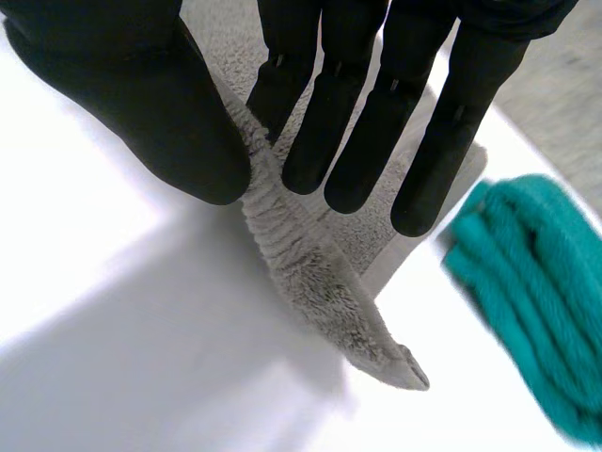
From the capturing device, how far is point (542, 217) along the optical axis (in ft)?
0.81

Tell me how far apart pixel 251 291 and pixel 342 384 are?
0.08 m

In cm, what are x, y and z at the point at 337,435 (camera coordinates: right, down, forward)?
(2.3, 12.4, 21.5)

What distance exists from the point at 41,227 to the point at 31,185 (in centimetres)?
2.4

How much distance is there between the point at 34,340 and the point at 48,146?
103mm

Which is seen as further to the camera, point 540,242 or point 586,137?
point 586,137

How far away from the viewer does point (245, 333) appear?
0.21 metres

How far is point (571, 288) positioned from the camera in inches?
9.44

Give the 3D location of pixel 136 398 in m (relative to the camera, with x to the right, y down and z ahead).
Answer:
(-0.079, 0.087, 0.181)

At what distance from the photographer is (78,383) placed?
174mm

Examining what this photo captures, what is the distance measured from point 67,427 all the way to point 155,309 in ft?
0.21

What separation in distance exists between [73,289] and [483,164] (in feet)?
1.39

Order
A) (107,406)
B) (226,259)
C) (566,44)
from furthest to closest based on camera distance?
(566,44) > (226,259) > (107,406)

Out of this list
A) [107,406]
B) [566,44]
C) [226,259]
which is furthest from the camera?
[566,44]

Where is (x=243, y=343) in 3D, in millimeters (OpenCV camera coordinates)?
(-31, 68, 210)

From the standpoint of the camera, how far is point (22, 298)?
0.579 feet

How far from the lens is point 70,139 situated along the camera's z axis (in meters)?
0.21

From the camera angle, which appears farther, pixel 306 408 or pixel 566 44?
pixel 566 44

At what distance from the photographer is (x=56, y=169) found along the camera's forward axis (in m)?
0.20

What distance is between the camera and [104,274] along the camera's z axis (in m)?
0.19

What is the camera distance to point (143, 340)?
0.626 ft

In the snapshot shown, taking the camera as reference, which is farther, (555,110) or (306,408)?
(555,110)

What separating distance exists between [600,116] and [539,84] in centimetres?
9.1
